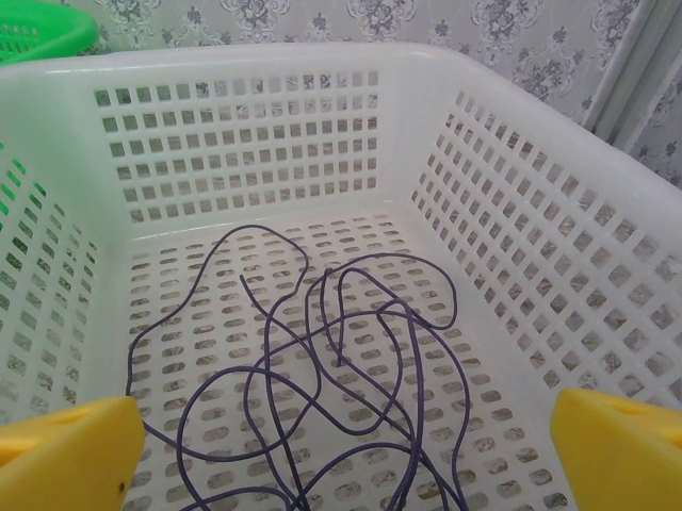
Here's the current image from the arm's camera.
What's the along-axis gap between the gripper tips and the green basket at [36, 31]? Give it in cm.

About 29.1 centimetres.

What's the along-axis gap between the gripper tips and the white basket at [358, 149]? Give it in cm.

About 20.8 centimetres.

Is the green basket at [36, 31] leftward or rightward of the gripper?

Left.

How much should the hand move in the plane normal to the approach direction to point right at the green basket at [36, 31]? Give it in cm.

Left: 23.4 centimetres, then up: 9.3 centimetres.

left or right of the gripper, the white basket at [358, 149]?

Right.

